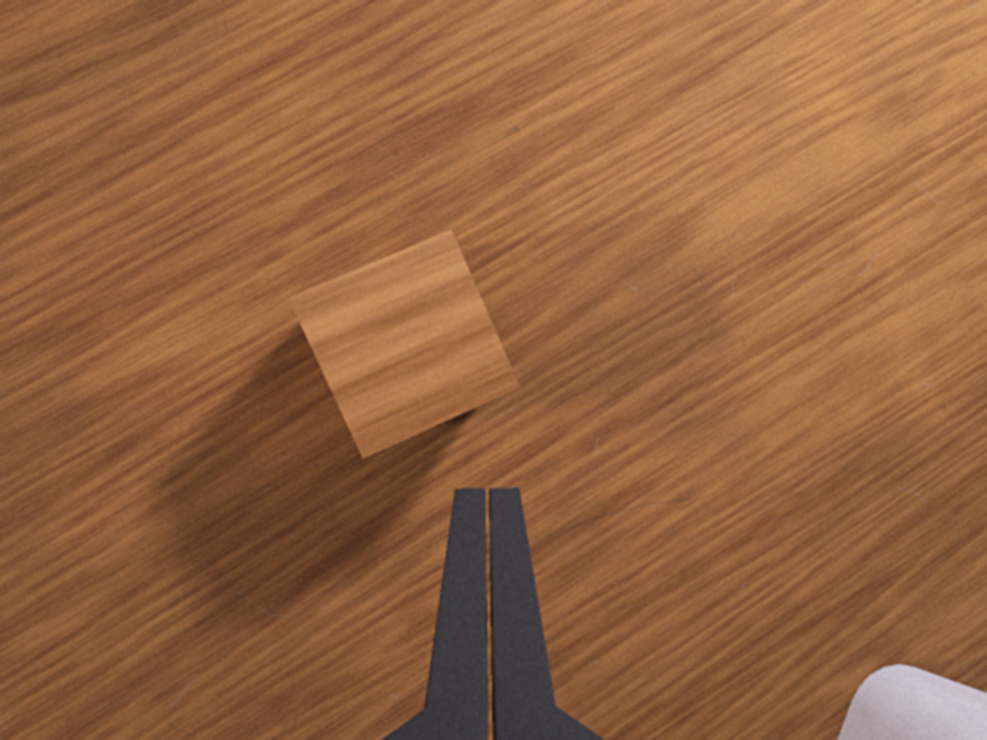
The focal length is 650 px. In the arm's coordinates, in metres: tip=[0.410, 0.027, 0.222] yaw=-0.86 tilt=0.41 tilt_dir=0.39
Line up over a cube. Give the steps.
Cube: at (404, 343)
Where the gripper would land: (439, 435)
Error right in the picture ≈ -0.014 m
Error up in the picture ≈ 0.037 m
Picture right, in the arm's axes = (cos(yaw), sin(yaw)) = (cos(-0.86), sin(-0.86)) = (0.652, -0.758)
Picture up, in the arm's axes = (-sin(yaw), cos(yaw)) = (0.758, 0.652)
Move = error right · picture right + error up · picture up = -0.014 · (0.652, -0.758) + 0.037 · (0.758, 0.652) = (0.019, 0.035) m
Goal = tip + move = (0.410, 0.027) + (0.019, 0.035) = (0.429, 0.062) m
Distance to move = √(0.019² + 0.035²) = 0.040 m
Lined up to begin with (within 0.02 m)? 0.040 ≥ 0.02, so no
